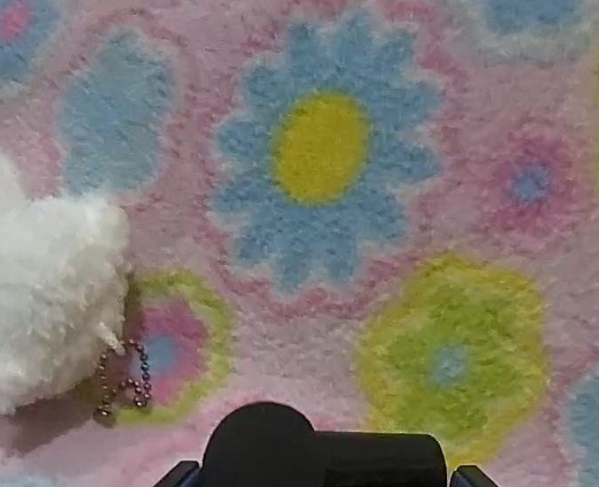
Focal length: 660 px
(1) I'd like to know which is nearer the camera: the floral blanket at [496, 87] or the black foam-tipped microphone at [310, 484]. Answer in a sentence.
Solution: Of the two, the floral blanket at [496, 87] and the black foam-tipped microphone at [310, 484], the one nearest the camera is the black foam-tipped microphone.
(2) Which is farther out, the spot at pixel [583, 67] or the spot at pixel [200, 391]? Answer in a sentence.
Solution: Of the spot at pixel [583, 67] and the spot at pixel [200, 391], the one sitting further away is the spot at pixel [200, 391].
(3) Give the depth of the spot at pixel [148, 421] relative to the camera. Answer in a sentence.
Solution: Relative to the camera, the spot at pixel [148, 421] sits at a depth of 17.5 centimeters.
(4) Report the point-to-point distance between the floral blanket at [496, 87] and the black foam-tipped microphone at [310, 484]. Answer in a sentence.
Solution: From the floral blanket at [496, 87] to the black foam-tipped microphone at [310, 484] it is 10.6 centimeters.
(5) camera distance: the spot at pixel [522, 383] less than the spot at pixel [154, 122]? True or false?
Solution: True
